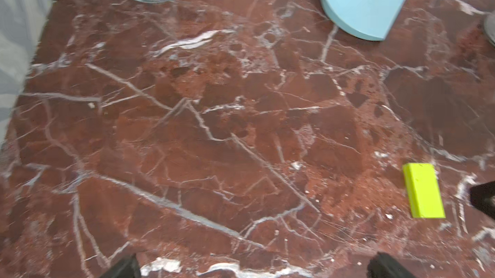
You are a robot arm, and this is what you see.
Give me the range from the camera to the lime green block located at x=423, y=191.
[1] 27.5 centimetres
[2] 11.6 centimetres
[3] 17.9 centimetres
[1]
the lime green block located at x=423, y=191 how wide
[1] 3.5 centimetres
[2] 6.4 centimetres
[1]
